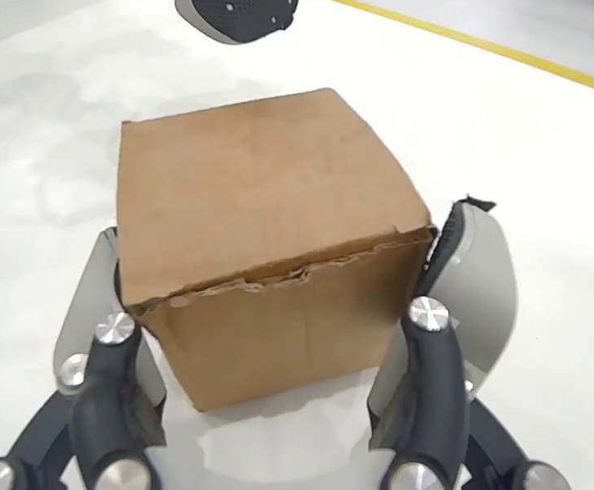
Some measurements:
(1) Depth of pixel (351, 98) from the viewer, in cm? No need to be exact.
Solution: 28 centimetres.
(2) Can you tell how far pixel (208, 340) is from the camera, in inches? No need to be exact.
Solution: 4 inches.
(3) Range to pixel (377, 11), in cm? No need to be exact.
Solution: 189 centimetres.
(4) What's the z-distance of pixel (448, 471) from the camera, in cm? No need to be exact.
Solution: 6 centimetres.
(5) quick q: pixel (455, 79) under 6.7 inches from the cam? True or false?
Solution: False.
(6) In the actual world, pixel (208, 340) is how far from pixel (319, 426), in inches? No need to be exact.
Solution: 3 inches.
